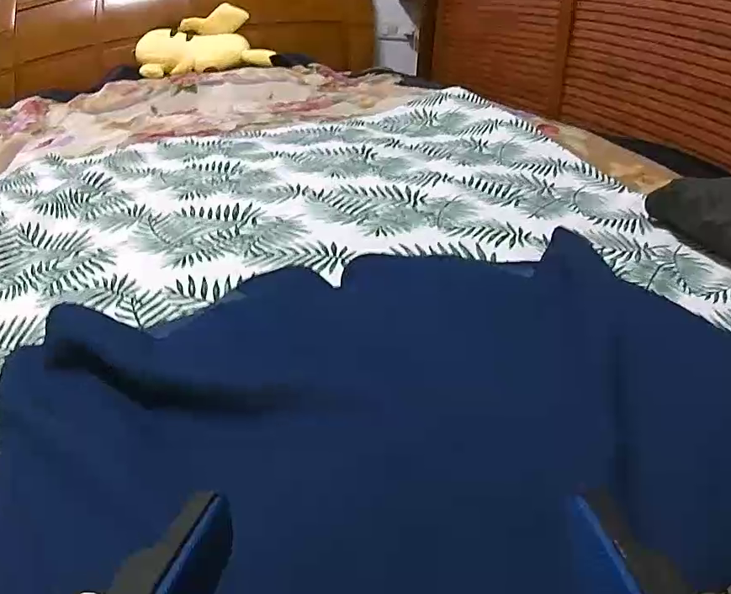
[request] What distance separates the bed at (242, 207) from the camera?
[reply] 578 millimetres
[request] Say the depth of pixel (55, 35).
[reply] 1314 millimetres
[request] what depth is pixel (421, 114) at
[reply] 967 millimetres
